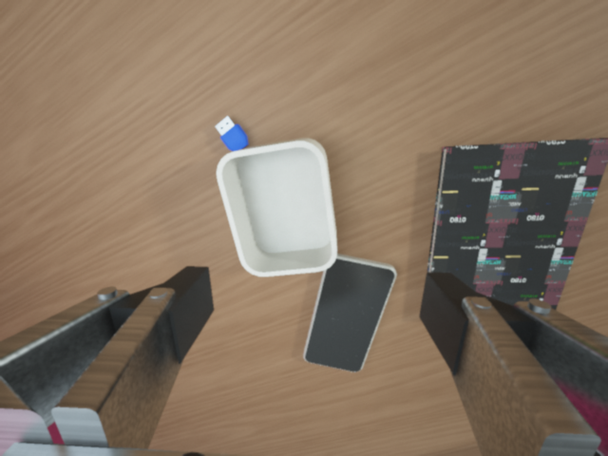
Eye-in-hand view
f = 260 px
What is the projected distance from the fingertips to the plug along the approach direction in centimeters? -> Approximately 14.3 cm.
Is the plug leftwards compared to the claw? -> Yes.
What about the tray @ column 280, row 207, within 7 cm of the jaw tips? -> No.
How much lateral travel brings the tool tip in line with the book in centimeters? -> Right: 16.5 cm.
How distant is the phone from the gripper fingertips in centimeters? -> Approximately 19.2 cm.
Estimate the sideways and vertical offset of point column 177, row 67 from the gripper's line of sight. (in centimeters) -> Left: 11.4 cm, up: 10.8 cm.
What's the lateral misalignment of point column 474, row 275 relative to the jaws in centimeters? -> Right: 14.6 cm.
